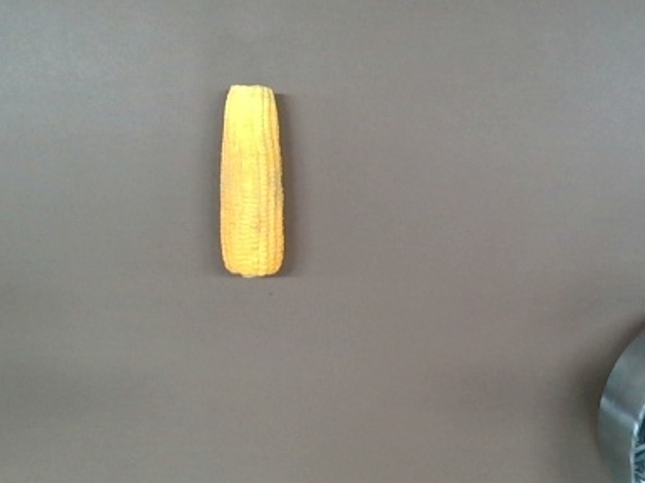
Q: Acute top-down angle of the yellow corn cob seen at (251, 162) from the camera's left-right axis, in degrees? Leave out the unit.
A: 89
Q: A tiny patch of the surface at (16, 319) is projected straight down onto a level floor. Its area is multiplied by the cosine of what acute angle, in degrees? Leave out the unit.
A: 0
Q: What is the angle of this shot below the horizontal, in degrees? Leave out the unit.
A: 82
